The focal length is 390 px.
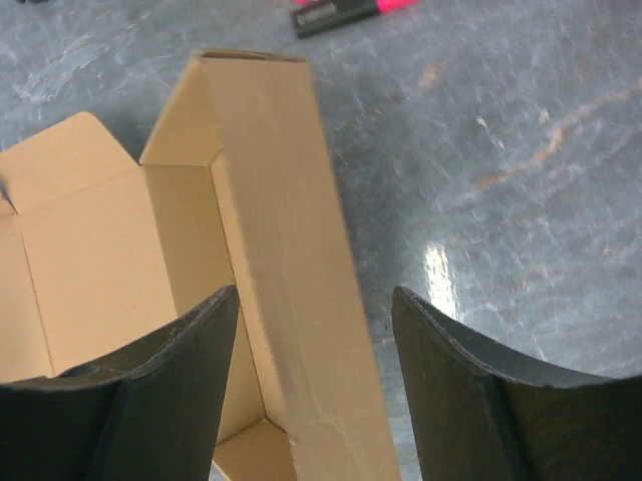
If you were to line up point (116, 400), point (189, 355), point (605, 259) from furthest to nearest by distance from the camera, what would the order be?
point (605, 259)
point (189, 355)
point (116, 400)

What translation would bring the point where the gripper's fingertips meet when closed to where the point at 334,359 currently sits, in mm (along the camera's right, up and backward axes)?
(10, -39, -51)

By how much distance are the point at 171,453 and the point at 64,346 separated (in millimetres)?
395

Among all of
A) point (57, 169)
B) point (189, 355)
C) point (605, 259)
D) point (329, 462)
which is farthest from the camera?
point (57, 169)

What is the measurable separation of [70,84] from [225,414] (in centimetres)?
35.3

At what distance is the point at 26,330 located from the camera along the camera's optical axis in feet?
1.33

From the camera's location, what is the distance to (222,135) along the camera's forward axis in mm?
184

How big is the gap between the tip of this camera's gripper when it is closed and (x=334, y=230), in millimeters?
67

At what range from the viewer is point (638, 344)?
30.4cm

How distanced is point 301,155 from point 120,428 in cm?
16.2

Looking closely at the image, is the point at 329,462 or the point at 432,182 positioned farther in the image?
the point at 432,182

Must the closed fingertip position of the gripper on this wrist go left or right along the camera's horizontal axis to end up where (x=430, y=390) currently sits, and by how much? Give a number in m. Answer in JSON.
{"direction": "right", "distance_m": 0.031}

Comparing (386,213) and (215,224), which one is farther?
(215,224)

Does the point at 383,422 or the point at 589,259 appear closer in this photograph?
the point at 383,422

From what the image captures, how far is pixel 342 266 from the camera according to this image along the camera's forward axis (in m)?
0.21

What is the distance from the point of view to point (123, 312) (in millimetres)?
358

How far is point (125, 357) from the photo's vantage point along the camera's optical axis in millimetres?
84

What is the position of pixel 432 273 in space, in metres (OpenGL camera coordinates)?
(0.096, -0.027, -0.331)

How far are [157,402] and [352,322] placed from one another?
0.463 ft

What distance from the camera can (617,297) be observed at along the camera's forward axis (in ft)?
1.00

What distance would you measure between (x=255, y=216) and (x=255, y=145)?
0.04 m

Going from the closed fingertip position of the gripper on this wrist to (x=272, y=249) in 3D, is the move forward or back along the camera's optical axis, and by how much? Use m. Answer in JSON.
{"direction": "forward", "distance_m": 0.042}

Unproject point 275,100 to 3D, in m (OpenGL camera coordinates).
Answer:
(-0.023, 0.072, -0.200)

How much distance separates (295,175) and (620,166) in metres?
0.27

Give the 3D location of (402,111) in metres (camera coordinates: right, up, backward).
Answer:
(0.070, 0.110, -0.330)

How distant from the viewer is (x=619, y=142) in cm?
30.1

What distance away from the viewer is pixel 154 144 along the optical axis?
0.29 meters
